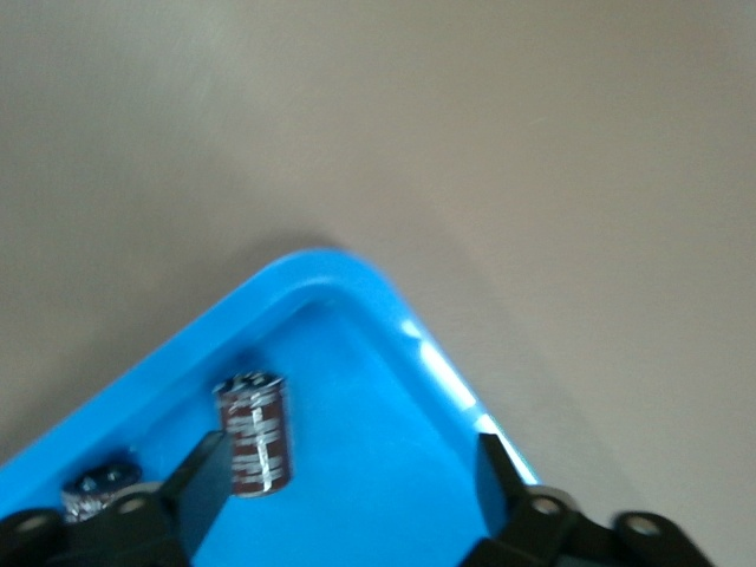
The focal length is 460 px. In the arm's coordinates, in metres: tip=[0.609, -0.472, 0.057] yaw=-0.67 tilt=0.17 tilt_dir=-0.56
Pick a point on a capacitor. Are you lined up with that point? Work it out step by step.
Capacitor: pixel (255, 431)
Going straight down, the gripper lands at: (340, 411)
Error right in the image ≈ -0.036 m
Error up in the image ≈ 0.005 m, ignoring height (the point only appears below the landing spot because of the viewpoint)
Image right, in the arm's axes = (cos(yaw), sin(yaw)) = (cos(-0.67), sin(-0.67)) = (0.784, -0.621)
Image up, in the arm's axes = (-sin(yaw), cos(yaw)) = (0.621, 0.784)
Move = error right × image right + error up × image up = -0.036 × (0.784, -0.621) + 0.005 × (0.621, 0.784) = (-0.025, 0.026) m
Goal = tip + move = (0.609, -0.472) + (-0.025, 0.026) = (0.584, -0.446) m
Length of the move = √((-0.025)² + 0.026²) = 0.036 m
Lined up (within 0.02 m)? 0.036 ≥ 0.02, so no
